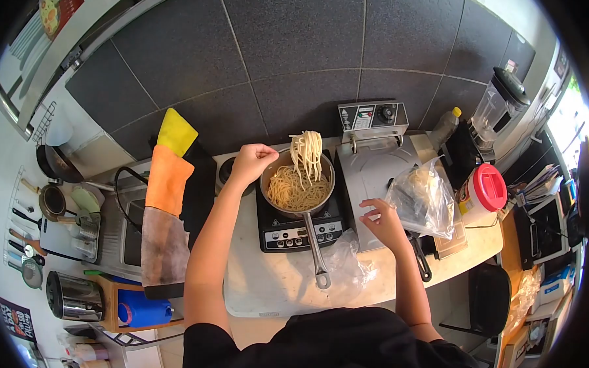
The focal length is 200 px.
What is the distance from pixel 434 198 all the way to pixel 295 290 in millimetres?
485

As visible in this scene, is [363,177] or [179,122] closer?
[179,122]

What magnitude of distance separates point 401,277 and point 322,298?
31.6cm

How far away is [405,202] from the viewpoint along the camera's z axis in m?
0.469

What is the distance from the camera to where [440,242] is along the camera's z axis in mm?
499

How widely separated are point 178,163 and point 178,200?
0.096 metres

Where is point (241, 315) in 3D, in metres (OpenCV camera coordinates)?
(-0.165, 0.425, 0.534)

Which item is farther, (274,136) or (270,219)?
(274,136)

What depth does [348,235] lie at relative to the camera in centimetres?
53.1

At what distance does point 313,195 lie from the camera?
0.624 meters

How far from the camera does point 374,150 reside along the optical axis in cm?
59.1

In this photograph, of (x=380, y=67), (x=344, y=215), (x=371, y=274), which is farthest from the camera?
(x=344, y=215)

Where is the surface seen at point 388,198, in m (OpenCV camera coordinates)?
(0.242, 0.036, 0.476)

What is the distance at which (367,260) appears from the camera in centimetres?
59.8

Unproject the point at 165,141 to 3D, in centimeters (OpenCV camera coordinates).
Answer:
(-33.0, -11.1, 43.5)

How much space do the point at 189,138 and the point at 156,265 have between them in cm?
34.6

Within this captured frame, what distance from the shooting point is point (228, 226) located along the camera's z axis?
0.345m

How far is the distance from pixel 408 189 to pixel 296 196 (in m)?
0.338

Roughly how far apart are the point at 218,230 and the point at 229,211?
3.9cm

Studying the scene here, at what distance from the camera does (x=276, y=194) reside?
634 mm

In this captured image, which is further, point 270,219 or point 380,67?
point 270,219

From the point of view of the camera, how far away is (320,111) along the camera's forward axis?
0.609 meters

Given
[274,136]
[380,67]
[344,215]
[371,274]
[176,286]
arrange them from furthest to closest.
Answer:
[274,136], [344,215], [371,274], [380,67], [176,286]
